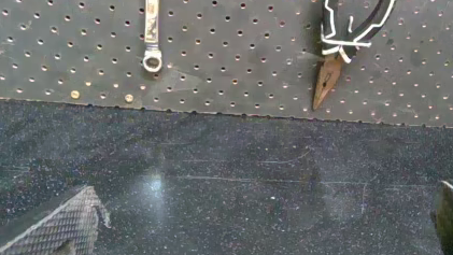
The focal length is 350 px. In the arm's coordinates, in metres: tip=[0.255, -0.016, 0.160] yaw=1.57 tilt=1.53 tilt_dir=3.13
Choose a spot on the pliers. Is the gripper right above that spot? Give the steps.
Pliers: pixel (342, 42)
Where the gripper would land: below the picture
Offset right in the picture ~ 0.067 m
Offset up in the picture ~ 0.215 m
Picture right, in the arm's axes = (cos(yaw), sin(yaw)) = (cos(1.57), sin(1.57)) = (0.001, 1.000)
Picture up, in the arm's axes = (-sin(yaw), cos(yaw)) = (-1.000, 0.001)
Move = offset right * picture right + offset up * picture up = 0.067 * (0.001, 1.000) + 0.215 * (-1.000, 0.001) = (-0.215, 0.067) m
Target = tip + move = (0.255, -0.016) + (-0.215, 0.067) = (0.040, 0.051) m
Length of the move = sqrt((-0.215)**2 + 0.067**2) = 0.225 m
Lined up (within 0.02 m)? 0.225 >= 0.02, so no
